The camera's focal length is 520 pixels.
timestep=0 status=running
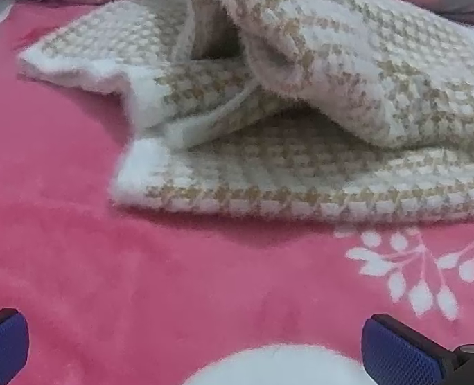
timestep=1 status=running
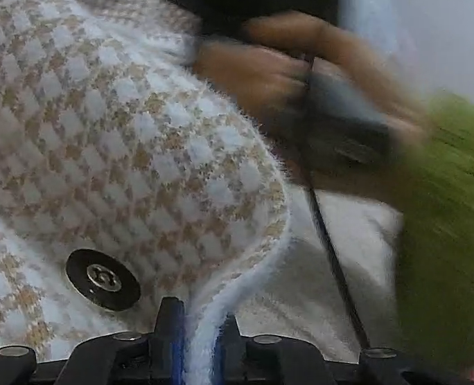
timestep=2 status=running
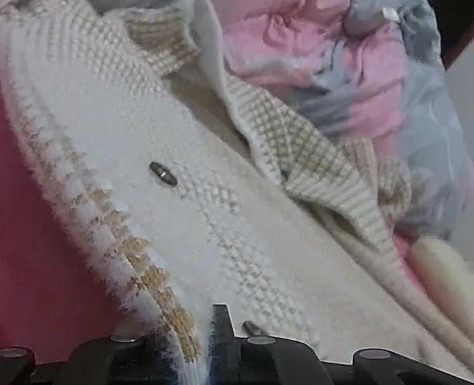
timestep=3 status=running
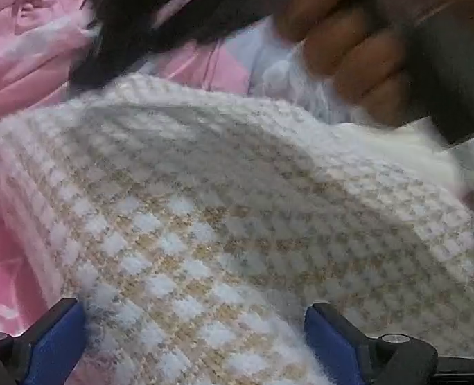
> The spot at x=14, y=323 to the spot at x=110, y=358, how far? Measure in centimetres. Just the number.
7.8
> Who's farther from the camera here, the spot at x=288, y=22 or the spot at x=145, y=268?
spot at x=288, y=22
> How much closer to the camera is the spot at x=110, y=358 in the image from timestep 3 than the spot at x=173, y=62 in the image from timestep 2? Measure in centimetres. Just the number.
51.3
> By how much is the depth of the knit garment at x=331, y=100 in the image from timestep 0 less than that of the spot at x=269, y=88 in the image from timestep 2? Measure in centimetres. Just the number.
53.0
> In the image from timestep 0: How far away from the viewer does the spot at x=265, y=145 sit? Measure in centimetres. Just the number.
30.3
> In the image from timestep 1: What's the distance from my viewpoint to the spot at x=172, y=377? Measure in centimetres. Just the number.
9.5
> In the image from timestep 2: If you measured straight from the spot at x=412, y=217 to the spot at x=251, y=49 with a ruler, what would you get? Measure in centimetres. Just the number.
46.1
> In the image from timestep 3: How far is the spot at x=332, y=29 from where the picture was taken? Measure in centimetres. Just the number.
18.2
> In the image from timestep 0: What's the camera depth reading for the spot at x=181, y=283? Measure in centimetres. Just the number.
23.2
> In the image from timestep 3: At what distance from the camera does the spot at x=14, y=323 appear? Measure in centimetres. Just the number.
18.7
